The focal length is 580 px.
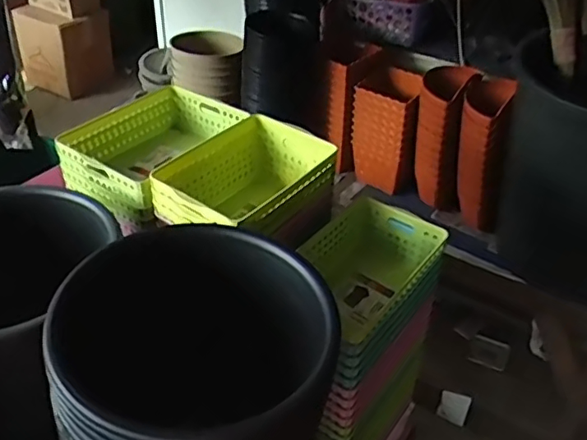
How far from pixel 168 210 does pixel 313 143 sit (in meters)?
0.26

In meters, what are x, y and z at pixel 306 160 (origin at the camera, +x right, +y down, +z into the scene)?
(0.022, -0.101, 0.974)

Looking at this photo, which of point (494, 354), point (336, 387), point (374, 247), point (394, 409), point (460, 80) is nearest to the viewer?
point (336, 387)

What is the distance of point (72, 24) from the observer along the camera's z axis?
266.9 cm

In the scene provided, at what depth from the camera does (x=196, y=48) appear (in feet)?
5.93

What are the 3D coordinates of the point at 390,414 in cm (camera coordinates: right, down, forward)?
(19.6, 39.2, 116.2)

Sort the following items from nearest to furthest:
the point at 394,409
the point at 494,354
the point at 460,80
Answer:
the point at 394,409, the point at 460,80, the point at 494,354

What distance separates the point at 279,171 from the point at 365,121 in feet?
2.41

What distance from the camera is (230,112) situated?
1063 millimetres

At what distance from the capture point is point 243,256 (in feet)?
2.33

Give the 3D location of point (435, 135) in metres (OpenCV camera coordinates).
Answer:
(0.388, -0.231, 1.579)

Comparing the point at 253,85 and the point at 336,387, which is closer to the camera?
the point at 336,387

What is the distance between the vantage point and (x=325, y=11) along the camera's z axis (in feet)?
5.67

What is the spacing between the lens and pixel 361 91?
1663 mm

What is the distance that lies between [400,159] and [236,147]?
2.759 ft

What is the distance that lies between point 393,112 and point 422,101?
8.4 cm

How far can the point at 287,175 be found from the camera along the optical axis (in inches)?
40.14

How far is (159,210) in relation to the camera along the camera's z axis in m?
0.88

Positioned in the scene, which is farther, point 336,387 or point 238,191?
point 238,191

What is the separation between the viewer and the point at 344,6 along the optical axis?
5.605 ft

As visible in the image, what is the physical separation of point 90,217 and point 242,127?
30.3 cm

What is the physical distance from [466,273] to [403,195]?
346 mm

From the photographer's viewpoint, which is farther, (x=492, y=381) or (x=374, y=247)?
(x=492, y=381)
